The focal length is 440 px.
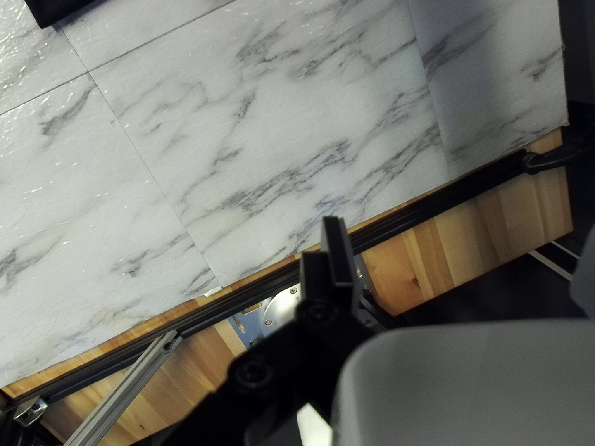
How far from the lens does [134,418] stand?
0.597 metres

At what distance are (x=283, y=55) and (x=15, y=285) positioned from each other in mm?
380

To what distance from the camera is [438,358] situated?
0.244ft

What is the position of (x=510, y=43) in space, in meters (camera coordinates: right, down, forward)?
(0.228, -0.192, 0.476)

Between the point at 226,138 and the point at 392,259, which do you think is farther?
the point at 392,259

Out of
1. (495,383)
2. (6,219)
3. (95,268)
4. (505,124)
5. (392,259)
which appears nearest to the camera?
(495,383)

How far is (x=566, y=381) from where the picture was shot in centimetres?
7.0

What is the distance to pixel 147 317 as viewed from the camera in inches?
20.64

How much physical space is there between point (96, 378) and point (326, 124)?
42.0 cm

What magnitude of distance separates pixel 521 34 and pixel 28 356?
668mm

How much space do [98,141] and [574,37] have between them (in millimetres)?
560

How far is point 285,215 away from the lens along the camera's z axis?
50.5cm

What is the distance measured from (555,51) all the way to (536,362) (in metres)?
0.528

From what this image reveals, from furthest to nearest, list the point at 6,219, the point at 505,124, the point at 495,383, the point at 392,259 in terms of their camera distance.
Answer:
the point at 392,259
the point at 505,124
the point at 6,219
the point at 495,383

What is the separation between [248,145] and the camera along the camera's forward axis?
18.12 inches

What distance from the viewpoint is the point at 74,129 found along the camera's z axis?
0.414 m

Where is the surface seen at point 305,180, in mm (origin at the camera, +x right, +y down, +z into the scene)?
(9, -48, 492)

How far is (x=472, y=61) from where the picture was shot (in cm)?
47.5

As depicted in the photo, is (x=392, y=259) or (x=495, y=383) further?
(x=392, y=259)

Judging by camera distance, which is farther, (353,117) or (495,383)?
(353,117)

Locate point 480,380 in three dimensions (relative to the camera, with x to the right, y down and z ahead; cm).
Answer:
(2.9, 2.5, 7.0)

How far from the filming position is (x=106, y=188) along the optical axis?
1.462 ft

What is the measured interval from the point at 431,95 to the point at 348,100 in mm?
94
